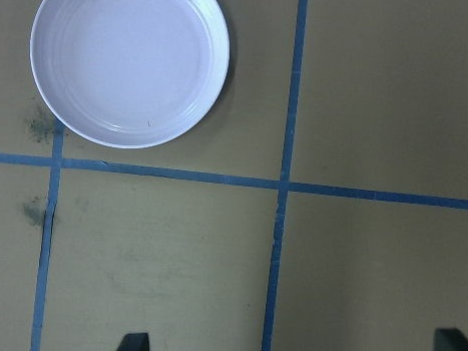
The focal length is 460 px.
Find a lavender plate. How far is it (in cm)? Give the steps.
Position in the image: (129, 49)
Edge pixels: (29, 50), (229, 50)
Span in the image = 229 − 29 = 200 px
Actual span ≈ 19.9 cm
Distance from the camera = focal length × actual span ÷ span in the image = 460 × 19.9 ÷ 200 = 45.8 cm
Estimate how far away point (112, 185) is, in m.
0.484
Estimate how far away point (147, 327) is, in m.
0.483
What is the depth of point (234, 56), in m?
0.489
